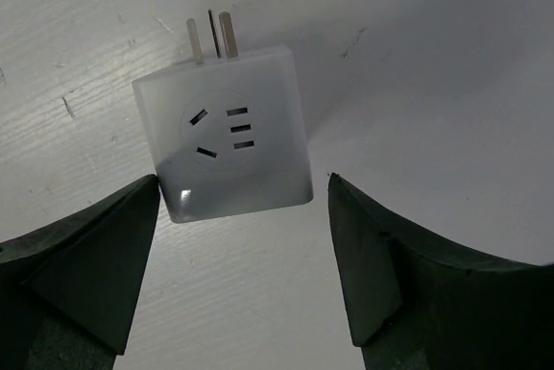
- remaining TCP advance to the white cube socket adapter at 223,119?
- Approximately 0.9 cm.
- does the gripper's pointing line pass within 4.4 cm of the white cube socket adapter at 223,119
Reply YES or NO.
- YES.
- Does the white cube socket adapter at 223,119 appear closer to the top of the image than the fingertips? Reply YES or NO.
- YES.
